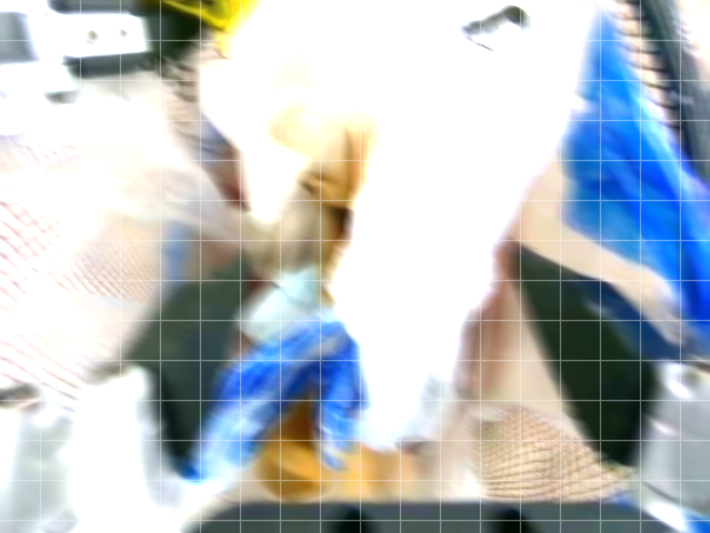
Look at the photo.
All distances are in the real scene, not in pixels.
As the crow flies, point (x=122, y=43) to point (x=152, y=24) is 1.6 cm.
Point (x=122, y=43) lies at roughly 13.4 cm from the camera.
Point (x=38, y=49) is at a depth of 11.6 cm.
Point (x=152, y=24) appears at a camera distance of 14.5 cm.
